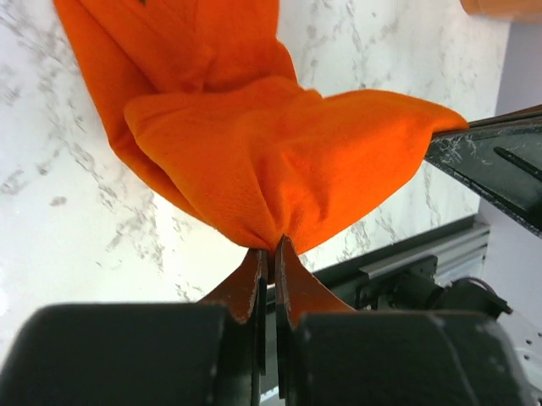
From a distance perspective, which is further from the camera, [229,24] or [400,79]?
[400,79]

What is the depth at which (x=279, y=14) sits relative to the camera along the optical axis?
1.043 feet

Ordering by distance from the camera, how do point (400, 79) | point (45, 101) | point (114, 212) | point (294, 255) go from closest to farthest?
point (294, 255) → point (45, 101) → point (114, 212) → point (400, 79)

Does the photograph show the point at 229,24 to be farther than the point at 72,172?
Yes

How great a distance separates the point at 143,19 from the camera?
0.793 feet

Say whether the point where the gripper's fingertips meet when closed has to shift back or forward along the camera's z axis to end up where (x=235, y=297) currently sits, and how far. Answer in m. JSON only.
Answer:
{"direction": "back", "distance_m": 0.067}

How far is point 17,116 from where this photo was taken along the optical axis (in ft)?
0.744

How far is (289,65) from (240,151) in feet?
0.611

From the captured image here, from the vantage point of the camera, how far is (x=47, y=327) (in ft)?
0.108

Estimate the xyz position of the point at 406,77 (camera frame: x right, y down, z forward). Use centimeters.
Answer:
(17.6, -17.0, 44.1)

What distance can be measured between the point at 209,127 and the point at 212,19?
0.121 m

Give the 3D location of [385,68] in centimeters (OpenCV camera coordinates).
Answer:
(13.9, -17.1, 41.6)

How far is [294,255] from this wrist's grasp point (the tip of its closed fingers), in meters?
0.032

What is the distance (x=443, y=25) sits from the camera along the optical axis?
0.460 m

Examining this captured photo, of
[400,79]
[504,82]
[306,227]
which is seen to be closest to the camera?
[306,227]

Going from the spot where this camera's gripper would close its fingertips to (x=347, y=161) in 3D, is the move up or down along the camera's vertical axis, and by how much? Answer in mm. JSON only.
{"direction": "up", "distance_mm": 39}

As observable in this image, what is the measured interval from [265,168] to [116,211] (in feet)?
0.611

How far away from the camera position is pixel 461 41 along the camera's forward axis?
1.611 ft

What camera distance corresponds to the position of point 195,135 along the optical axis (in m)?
0.198

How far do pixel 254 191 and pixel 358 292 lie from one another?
0.393 m

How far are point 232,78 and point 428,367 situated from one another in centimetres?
28.9

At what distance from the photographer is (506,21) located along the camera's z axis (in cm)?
55.0

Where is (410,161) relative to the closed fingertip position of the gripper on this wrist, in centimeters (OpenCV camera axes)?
(7.4, -4.2, 2.8)

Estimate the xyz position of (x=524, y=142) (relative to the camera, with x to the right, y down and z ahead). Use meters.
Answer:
(0.125, -0.031, 0.165)

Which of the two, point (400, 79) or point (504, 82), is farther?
point (504, 82)

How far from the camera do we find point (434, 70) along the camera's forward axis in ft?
1.550

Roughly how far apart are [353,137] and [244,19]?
0.189 meters
